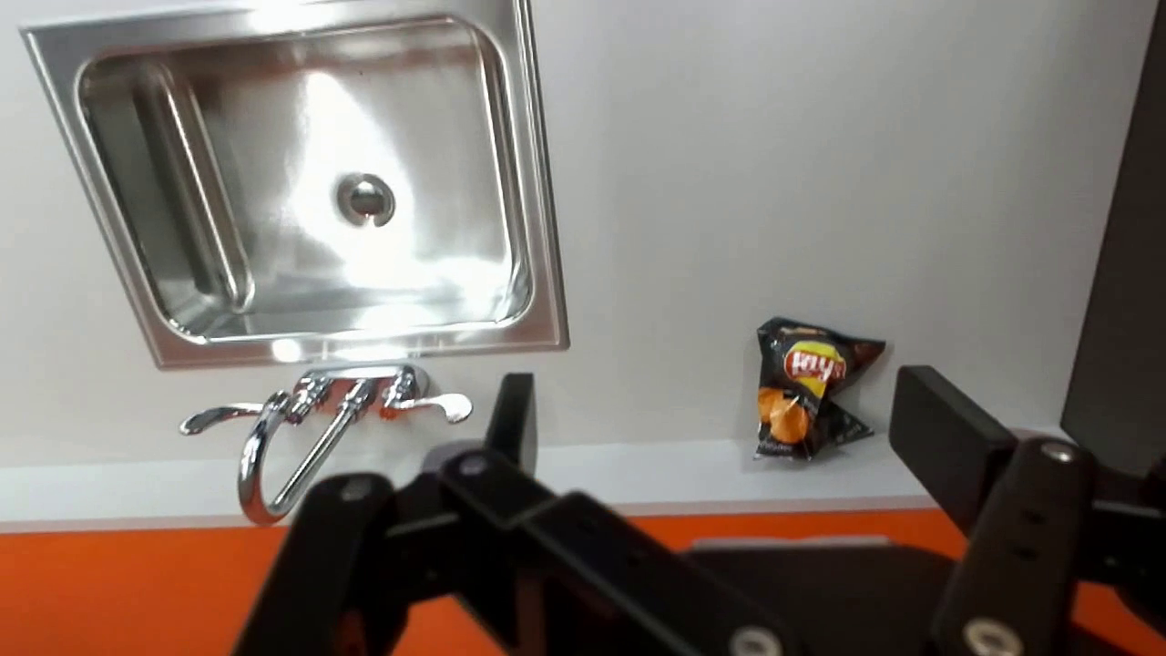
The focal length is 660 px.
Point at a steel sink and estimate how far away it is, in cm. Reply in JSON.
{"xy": [546, 302], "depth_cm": 70.0}
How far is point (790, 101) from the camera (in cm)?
60.3
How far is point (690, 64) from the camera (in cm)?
59.7
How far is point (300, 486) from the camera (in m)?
0.603
